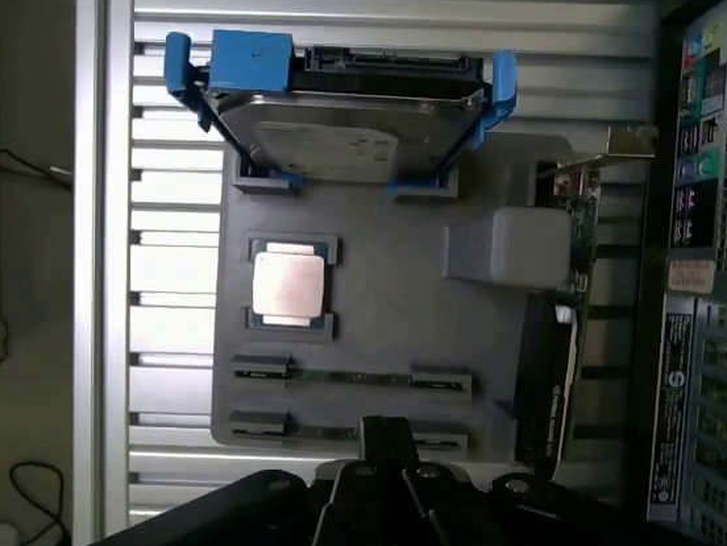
[request] depth of the point at (127, 410)
Reply in plain English.
[reply] The point at (127, 410) sits 0.338 meters from the camera.
[request] Say whether the point at (107, 198) sits closer to the lens than the point at (12, 487) does.
[reply] yes
[request] Depth reading at the point at (115, 24)? Reply in plain English.
[reply] The distance from the camera to the point at (115, 24) is 0.332 meters.
[request] Say the depth of the point at (217, 16). Reply in plain English.
[reply] The point at (217, 16) has a depth from the camera of 0.333 meters.
[request] Need depth of the point at (402, 0) from the camera. Reply in plain English.
[reply] Along the camera's viewing axis, the point at (402, 0) is 0.337 meters out.
[request] From the camera, how far is the point at (250, 367)? Reply in plain English.
[reply] The scene depth at the point at (250, 367) is 0.305 meters.
